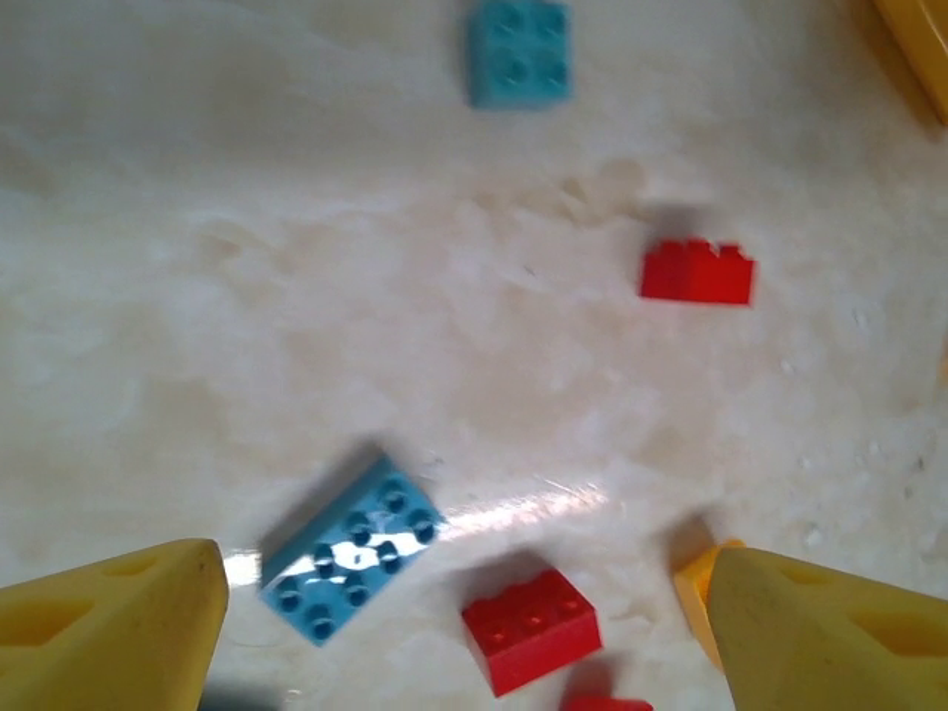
Q1. For a person facing the camera, which one is on their left, the blue lego located at (360, 541) or the red lego located at (538, 628)? Return JSON.
A1. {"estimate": "the red lego"}

Q2. If a push sent the blue lego located at (360, 541) sliding toward the red lego located at (538, 628), which direction would it head from the camera's viewpoint, right or left? Return JSON.
A2. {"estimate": "right"}

